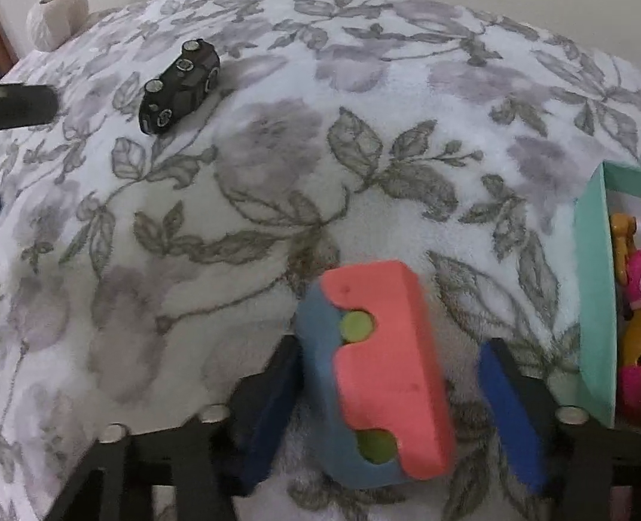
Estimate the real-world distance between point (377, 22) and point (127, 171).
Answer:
About 207 millimetres
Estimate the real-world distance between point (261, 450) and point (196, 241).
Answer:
About 107 millimetres
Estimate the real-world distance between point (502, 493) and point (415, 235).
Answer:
About 104 millimetres
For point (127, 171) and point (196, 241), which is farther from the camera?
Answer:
Point (127, 171)
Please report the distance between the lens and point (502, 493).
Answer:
About 93 millimetres
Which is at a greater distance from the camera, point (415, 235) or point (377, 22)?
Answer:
Point (377, 22)
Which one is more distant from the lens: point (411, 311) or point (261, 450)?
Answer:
Point (411, 311)
